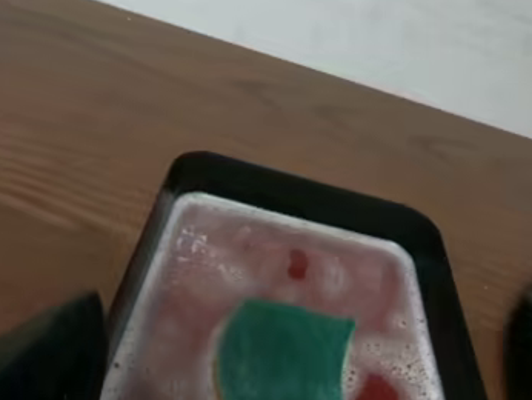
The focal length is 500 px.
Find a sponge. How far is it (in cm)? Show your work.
Pixel: (283, 356)
Opposite edges: (217, 357), (345, 357)
Span in pixels = 345 - 217 = 128 px
Real span ~ 6.3 cm
Depth = focal length * real span / span in pixels = 500 * 6.3 / 128 = 24.6 cm
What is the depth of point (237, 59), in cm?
54.9
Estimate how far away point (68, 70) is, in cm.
42.8
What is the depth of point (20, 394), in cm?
6.9
